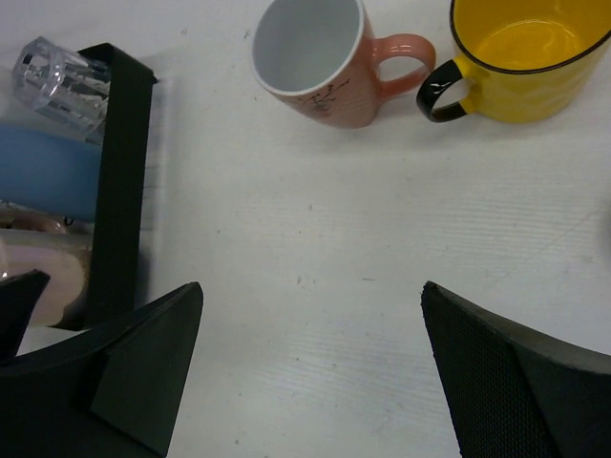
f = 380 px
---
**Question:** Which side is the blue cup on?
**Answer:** Left.

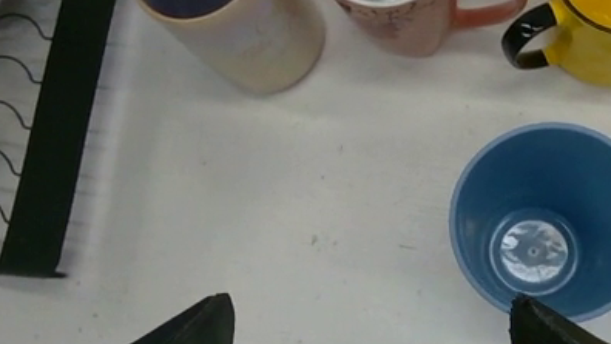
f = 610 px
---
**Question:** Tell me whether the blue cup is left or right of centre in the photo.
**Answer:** Right.

